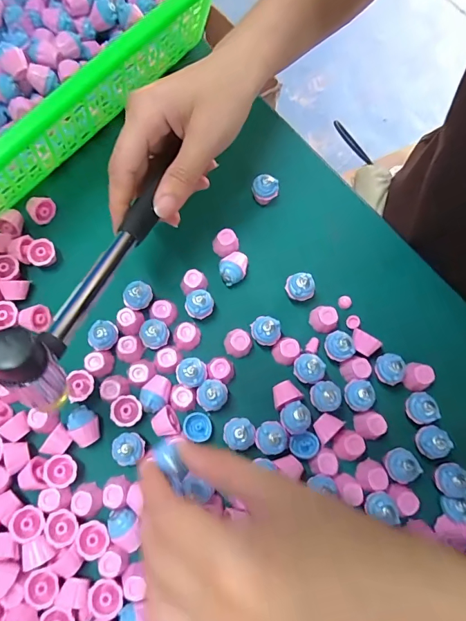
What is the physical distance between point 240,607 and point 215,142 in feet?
0.75

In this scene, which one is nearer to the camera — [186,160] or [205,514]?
[205,514]

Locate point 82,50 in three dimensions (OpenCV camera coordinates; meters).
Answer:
(-0.126, -0.218, 0.315)

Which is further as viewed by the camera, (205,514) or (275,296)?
(275,296)

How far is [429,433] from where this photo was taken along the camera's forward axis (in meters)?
0.27

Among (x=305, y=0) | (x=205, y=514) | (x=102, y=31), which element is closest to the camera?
(x=205, y=514)

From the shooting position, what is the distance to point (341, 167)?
119.7 centimetres

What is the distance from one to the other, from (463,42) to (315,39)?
1.41m

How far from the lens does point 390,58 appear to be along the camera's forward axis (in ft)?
4.11

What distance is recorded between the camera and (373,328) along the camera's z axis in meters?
0.32

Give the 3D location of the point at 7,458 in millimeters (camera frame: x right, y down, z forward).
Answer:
(-146, 96, 243)

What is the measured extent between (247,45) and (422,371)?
247 millimetres

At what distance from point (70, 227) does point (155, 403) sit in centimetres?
16.1

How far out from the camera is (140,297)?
0.27 metres

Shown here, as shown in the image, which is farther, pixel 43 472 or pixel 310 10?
pixel 310 10

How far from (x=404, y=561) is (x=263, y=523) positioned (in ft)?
0.19

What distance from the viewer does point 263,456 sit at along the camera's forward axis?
0.26m

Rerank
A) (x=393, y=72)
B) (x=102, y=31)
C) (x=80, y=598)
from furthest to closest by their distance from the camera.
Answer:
1. (x=393, y=72)
2. (x=102, y=31)
3. (x=80, y=598)

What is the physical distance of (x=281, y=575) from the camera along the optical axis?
0.476 ft

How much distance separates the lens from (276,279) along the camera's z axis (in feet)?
1.02

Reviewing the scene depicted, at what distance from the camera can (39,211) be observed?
28.9 cm

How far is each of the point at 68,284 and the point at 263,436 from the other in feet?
0.61

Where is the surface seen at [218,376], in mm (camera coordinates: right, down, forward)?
(-11, 46, 270)
